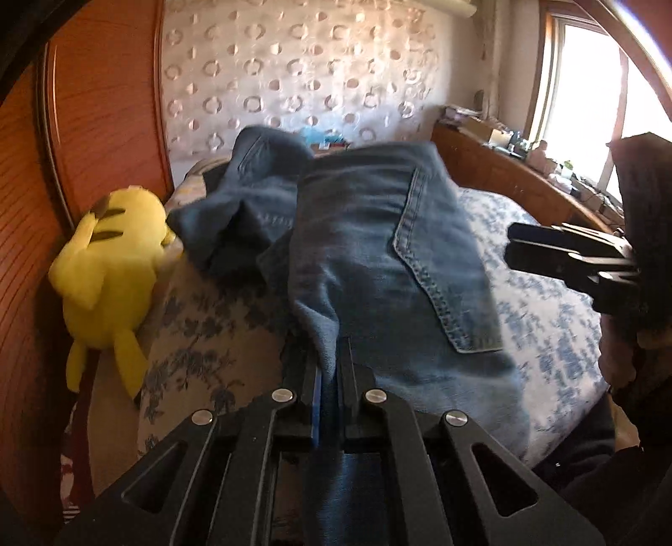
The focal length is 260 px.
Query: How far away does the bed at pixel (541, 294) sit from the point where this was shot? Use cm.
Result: 26.2 cm
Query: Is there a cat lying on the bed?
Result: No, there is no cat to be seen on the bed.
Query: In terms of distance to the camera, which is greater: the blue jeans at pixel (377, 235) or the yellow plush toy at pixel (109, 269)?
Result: The yellow plush toy
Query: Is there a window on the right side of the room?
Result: Yes, a bright window is on the right.
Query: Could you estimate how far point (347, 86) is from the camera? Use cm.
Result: 167.3 cm
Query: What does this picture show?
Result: A black gripper is at a denim garment over a bed with a blue floral cover, with more denim behind it, a yellow plush toy to the left, and a cluttered wooden surface by a window.
